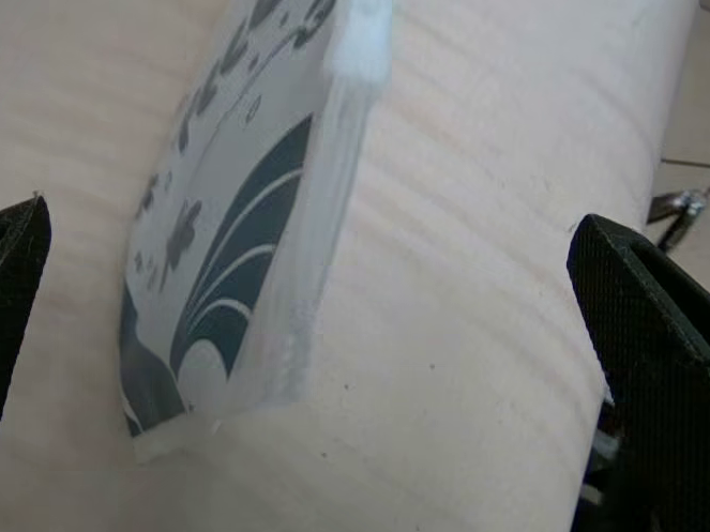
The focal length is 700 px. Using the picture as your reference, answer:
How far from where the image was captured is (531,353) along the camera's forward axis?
0.182 metres

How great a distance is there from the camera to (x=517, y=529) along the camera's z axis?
16.6cm

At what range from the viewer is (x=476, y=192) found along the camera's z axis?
0.641 ft

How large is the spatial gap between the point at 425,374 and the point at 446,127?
7.3 cm

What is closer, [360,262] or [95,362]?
[95,362]

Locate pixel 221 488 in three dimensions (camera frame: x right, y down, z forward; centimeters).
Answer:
(-2.9, 4.7, 14.6)

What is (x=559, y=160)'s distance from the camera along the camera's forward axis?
20.8 centimetres

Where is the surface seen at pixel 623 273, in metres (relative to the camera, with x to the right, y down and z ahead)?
(0.039, 0.001, 0.108)

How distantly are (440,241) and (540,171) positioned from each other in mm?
40

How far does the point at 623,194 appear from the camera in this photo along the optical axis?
0.697 ft

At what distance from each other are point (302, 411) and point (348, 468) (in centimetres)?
1.6

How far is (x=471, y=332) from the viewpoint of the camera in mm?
178

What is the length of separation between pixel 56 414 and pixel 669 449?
11.4 cm

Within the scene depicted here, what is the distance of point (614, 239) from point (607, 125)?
0.385 feet

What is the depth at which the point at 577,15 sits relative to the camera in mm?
236

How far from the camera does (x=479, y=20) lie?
0.223 meters

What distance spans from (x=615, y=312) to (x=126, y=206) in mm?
111

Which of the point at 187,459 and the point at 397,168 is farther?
the point at 397,168

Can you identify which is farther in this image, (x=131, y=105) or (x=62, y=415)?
(x=131, y=105)

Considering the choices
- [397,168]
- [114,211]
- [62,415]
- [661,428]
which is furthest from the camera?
[397,168]

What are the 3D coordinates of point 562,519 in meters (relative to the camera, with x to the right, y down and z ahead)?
(0.048, 0.060, 0.174)

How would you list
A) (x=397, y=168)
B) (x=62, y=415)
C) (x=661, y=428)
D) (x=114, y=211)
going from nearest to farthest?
(x=661, y=428) → (x=62, y=415) → (x=114, y=211) → (x=397, y=168)

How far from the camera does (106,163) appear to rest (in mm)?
167
